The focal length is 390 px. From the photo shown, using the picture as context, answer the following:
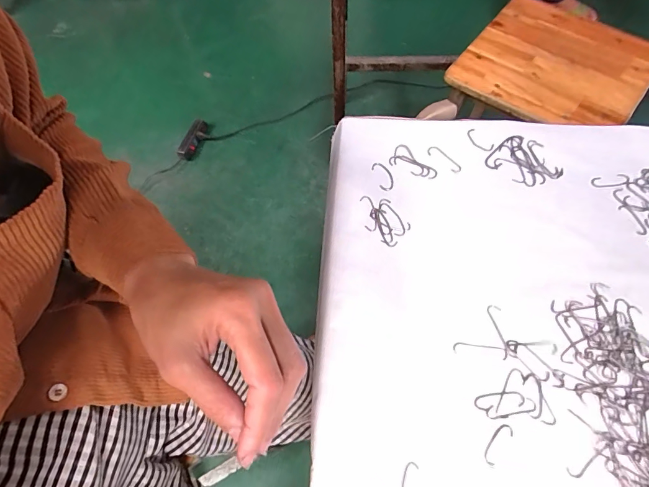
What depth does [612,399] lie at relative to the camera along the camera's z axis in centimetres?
30.6

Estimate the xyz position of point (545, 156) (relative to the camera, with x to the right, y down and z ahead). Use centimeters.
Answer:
(23.6, -9.3, 41.2)

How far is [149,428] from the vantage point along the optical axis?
0.368m

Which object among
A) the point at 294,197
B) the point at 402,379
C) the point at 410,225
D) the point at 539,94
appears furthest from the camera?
the point at 294,197

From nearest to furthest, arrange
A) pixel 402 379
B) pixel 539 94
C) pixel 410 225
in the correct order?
pixel 402 379, pixel 410 225, pixel 539 94

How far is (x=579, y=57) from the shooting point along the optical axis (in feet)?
2.360

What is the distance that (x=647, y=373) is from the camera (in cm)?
31.5

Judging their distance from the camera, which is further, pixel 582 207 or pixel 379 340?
pixel 582 207

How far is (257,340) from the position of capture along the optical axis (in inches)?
7.73

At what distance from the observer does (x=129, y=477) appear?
34.0cm

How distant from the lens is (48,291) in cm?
26.4

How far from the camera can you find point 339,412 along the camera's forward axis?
31.3 centimetres

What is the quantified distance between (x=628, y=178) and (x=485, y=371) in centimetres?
26.3

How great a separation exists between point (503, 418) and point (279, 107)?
1634 mm

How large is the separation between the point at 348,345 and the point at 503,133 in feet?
0.946

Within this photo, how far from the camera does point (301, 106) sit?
5.419 ft

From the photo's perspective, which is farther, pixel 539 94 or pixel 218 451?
pixel 539 94

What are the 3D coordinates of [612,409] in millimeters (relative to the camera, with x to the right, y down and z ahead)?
(226, 130, 304)

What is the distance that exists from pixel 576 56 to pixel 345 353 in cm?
74.4

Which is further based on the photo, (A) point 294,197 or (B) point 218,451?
(A) point 294,197

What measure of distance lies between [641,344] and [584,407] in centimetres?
7.7

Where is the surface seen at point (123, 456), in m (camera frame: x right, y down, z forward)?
(-0.170, 0.180, 0.326)

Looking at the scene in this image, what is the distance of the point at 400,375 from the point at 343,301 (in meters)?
0.079
